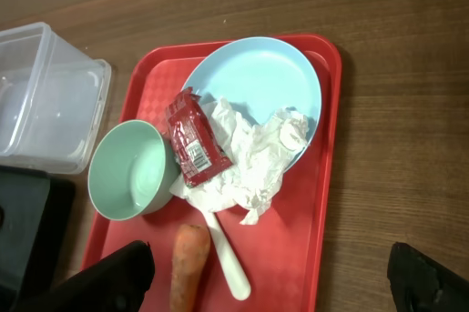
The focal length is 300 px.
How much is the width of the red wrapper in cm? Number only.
4.9
